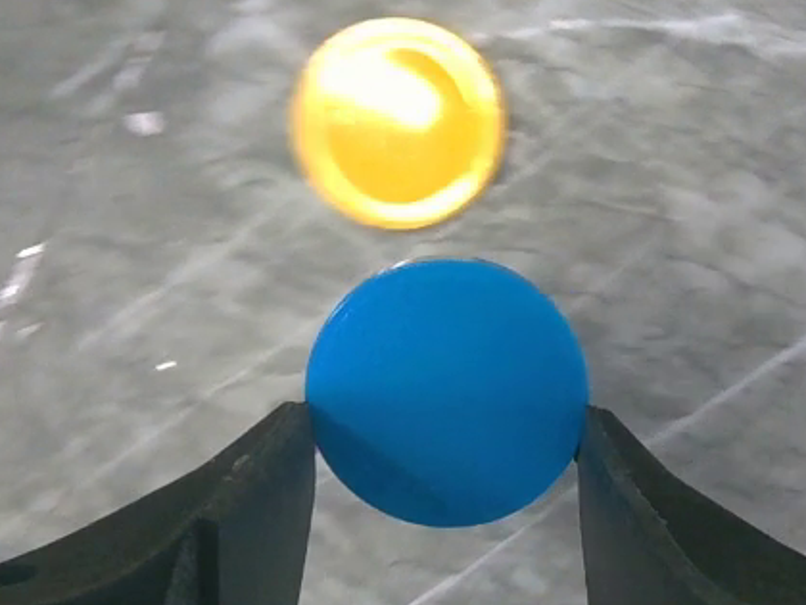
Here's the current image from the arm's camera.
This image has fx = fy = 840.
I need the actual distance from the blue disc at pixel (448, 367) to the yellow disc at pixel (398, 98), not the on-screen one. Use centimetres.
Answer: roughly 8.4 cm
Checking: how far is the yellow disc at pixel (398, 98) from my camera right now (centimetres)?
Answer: It's 19.9 cm away.
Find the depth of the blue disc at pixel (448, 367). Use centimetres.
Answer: About 14.3 cm.
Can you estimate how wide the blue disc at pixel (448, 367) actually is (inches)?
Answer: Something like 1.9 in.
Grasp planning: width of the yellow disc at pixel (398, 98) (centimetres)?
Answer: 5.1 cm wide.
